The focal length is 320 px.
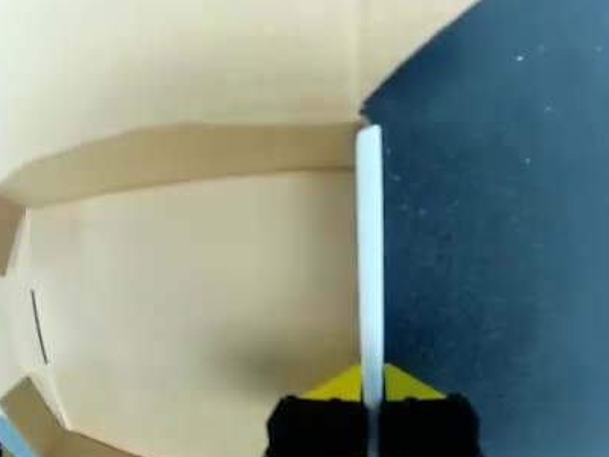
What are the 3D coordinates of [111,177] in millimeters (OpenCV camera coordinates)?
(-81, -21, 114)

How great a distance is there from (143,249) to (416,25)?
13.8 cm

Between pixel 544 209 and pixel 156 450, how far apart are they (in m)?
0.212

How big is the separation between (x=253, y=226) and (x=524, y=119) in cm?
11.0

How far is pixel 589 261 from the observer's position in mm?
91

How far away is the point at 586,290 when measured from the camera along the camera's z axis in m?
0.091

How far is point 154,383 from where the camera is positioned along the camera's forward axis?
0.393ft

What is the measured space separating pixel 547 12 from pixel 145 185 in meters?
0.195

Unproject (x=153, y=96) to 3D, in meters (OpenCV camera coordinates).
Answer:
(-0.063, -0.052, 0.111)

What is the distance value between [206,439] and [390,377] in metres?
0.097

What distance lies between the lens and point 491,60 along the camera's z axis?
0.322 feet

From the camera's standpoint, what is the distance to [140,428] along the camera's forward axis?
0.125 m

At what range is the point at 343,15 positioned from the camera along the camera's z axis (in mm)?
107

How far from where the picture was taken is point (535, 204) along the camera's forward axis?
9.6 cm

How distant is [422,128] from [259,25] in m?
0.080

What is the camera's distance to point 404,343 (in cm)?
10.4

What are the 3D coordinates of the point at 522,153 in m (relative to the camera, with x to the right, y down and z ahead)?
(0.080, -0.030, 0.096)

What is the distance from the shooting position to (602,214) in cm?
9.0
